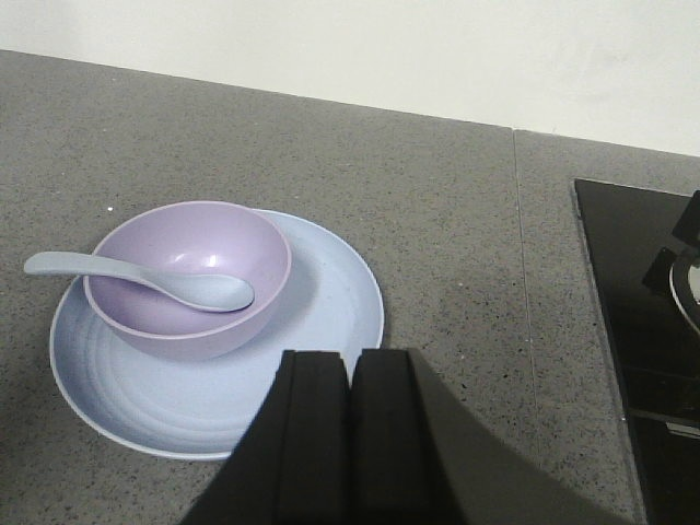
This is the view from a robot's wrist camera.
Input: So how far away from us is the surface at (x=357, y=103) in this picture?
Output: 26.7 in
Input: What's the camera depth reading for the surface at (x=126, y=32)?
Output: 26.8 in
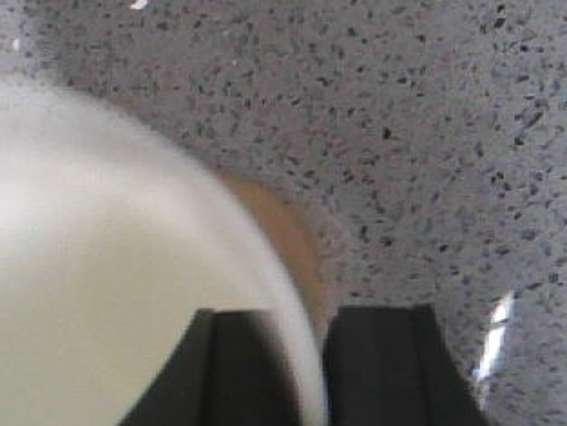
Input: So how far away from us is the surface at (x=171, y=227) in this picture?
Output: 6.5 in
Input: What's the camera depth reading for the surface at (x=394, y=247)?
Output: 9.0 in
